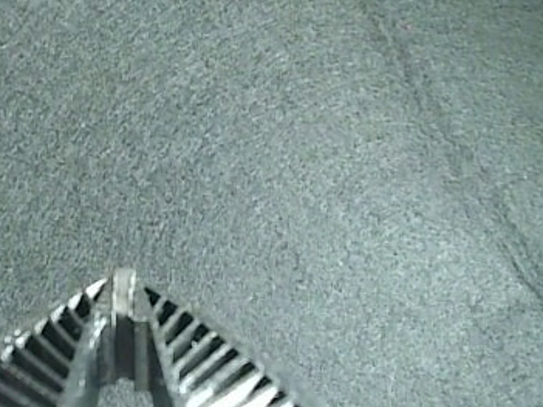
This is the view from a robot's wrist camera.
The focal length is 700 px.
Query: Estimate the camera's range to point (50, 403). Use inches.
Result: 3.7 inches
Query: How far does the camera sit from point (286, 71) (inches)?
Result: 8.4 inches
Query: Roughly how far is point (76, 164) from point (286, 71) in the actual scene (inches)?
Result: 2.8 inches
